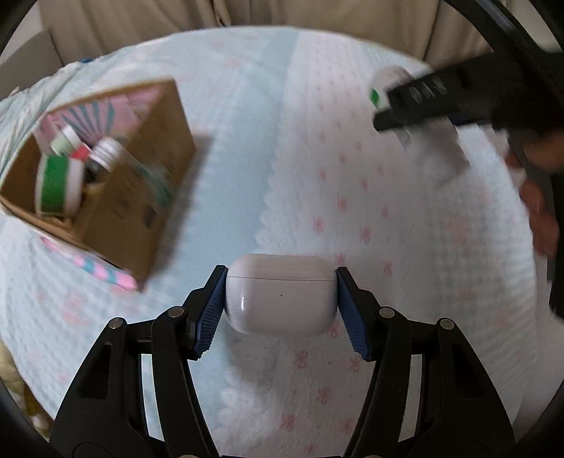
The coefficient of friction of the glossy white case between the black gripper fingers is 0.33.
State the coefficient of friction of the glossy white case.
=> 0.33
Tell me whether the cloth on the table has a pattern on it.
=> Yes, the cloth has a floral pattern.
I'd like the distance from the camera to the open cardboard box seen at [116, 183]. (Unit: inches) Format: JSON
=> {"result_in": 4.8}
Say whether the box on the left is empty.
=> No, it isn't empty.
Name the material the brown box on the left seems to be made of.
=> Cardboard
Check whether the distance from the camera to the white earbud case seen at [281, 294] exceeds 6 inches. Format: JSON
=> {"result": false}
